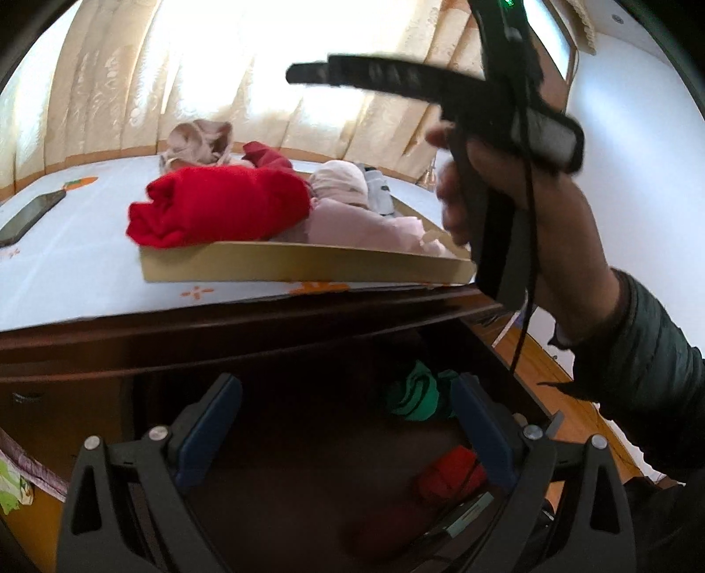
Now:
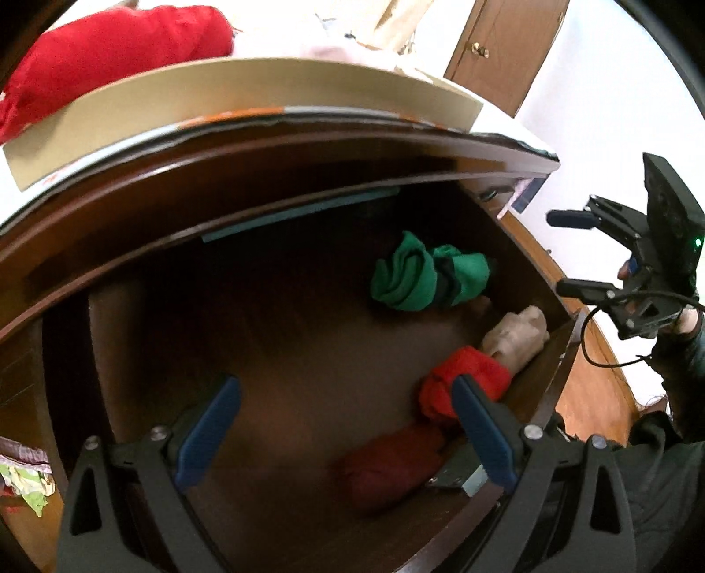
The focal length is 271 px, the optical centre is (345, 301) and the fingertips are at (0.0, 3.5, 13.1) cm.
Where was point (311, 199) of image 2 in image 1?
[355, 338]
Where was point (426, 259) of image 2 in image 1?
[431, 381]
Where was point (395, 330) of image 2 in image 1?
[404, 435]
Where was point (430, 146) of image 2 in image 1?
[438, 300]
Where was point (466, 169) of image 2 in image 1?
[467, 308]
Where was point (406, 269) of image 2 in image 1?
[415, 389]
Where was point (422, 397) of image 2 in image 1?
[421, 482]
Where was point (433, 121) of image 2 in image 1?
[441, 282]
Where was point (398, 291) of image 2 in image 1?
[408, 405]
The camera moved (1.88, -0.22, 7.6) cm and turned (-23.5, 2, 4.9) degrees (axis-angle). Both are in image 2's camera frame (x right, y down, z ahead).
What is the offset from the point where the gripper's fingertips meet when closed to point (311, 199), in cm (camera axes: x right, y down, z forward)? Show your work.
Same point in image 1: (355, 338)
Lens distortion: too large to triangulate
Estimated depth ≈ 15.9 cm
Right of the camera ≈ -2.1 cm
Down from the camera ≈ -6.3 cm
From the fingertips = (right, down, depth) − fingertips = (-2.1, -6.3, 15.9) − (0.0, 3.5, 13.1) = (-2.1, -9.8, 2.8) cm
Would the fingertips close on that exact spot? no
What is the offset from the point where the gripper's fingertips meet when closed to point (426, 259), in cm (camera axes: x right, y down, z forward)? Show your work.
Same point in image 1: (431, 381)
Lens distortion: small
With the camera's turn undone = (431, 381) rotated by (23.5, -2, -4.9) degrees = (420, 260)
Shift in x = 420 − 426 = -6 px, too small to triangulate
Estimated depth ≈ 20.0 cm
Right of the camera ≈ 6.3 cm
Down from the camera ≈ -3.2 cm
From the fingertips = (right, down, depth) − fingertips = (6.3, -3.2, 20.0) − (0.0, 3.5, 13.1) = (6.3, -6.7, 6.9) cm
Would the fingertips close on that exact spot? no
